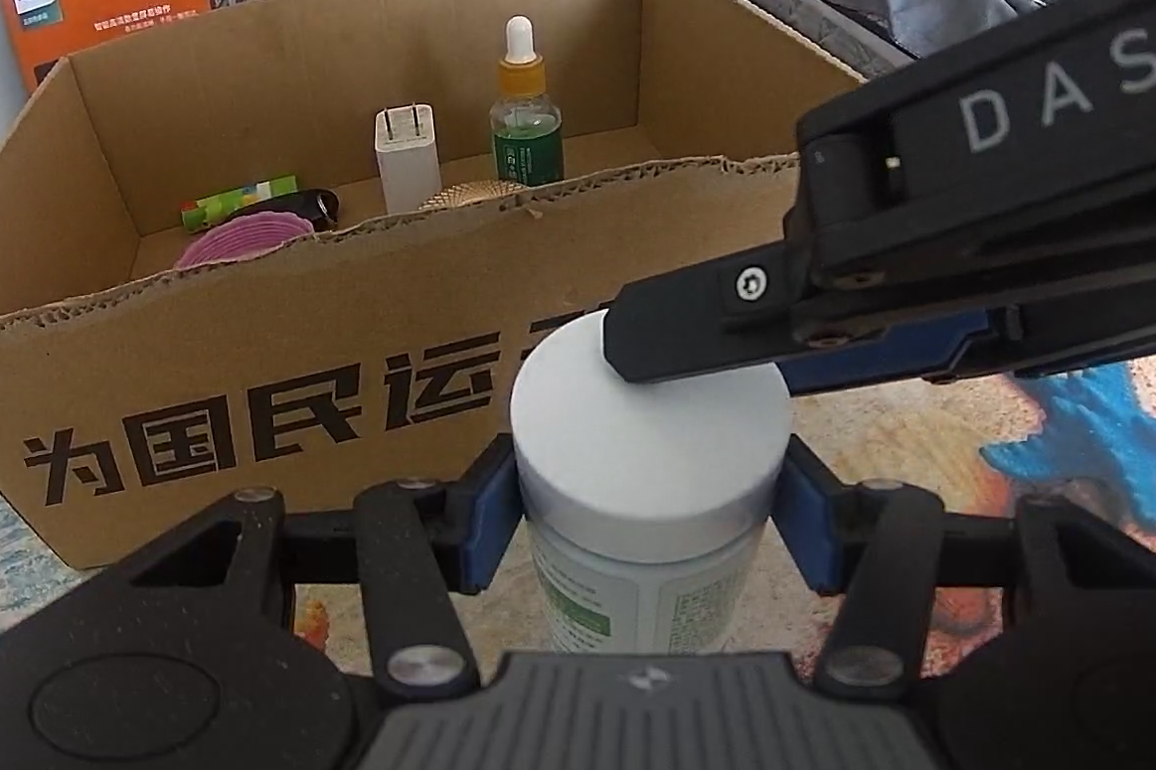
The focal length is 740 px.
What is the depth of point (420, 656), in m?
0.06
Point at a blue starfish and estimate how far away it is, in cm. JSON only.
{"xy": [1100, 434], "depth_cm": 26.3}
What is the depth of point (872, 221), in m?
0.07
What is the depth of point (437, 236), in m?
0.17
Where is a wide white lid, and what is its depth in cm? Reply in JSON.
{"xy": [631, 470], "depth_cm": 11.6}
